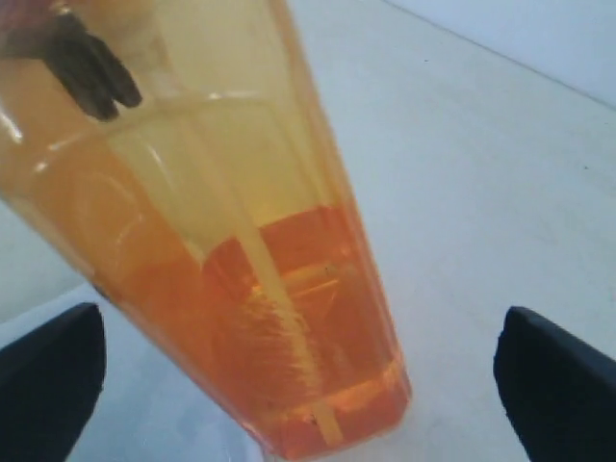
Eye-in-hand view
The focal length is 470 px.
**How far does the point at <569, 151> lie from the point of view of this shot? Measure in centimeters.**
around 31.4 cm

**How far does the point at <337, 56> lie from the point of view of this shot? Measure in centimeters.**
around 48.6 cm

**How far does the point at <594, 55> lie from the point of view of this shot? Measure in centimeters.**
around 31.7 cm

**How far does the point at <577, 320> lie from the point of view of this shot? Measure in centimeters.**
around 23.6 cm

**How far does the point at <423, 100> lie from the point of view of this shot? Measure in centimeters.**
around 39.5 cm

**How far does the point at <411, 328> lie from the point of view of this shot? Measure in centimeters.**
around 25.5 cm

